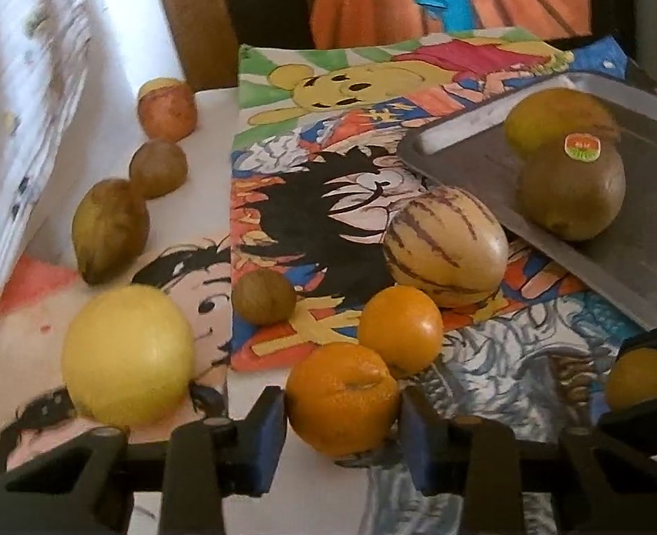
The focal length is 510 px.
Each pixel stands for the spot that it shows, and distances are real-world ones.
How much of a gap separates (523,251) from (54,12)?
384 millimetres

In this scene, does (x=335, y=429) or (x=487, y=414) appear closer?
(x=335, y=429)

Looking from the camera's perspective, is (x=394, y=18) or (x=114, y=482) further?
(x=394, y=18)

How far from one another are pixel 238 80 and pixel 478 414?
53.3cm

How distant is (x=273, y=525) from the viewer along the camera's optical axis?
147mm

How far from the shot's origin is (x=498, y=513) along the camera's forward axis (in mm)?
66

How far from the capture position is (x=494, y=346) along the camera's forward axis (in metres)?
0.19

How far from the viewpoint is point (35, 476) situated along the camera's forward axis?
74 millimetres

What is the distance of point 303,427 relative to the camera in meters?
0.15

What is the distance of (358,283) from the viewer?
0.25m

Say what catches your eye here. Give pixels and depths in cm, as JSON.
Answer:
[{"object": "dimpled orange", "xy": [341, 398], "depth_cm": 14.6}]

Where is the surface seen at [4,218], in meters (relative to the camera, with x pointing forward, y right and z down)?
(0.256, -0.190, -0.029)

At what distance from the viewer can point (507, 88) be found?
1.287 ft

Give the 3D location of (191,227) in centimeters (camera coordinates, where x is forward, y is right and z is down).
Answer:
(33.4, -9.2, -2.7)

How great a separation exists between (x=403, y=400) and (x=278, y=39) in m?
0.77

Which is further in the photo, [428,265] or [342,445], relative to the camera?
[428,265]

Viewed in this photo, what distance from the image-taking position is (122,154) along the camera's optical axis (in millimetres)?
480

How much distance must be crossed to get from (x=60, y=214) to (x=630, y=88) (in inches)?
17.85
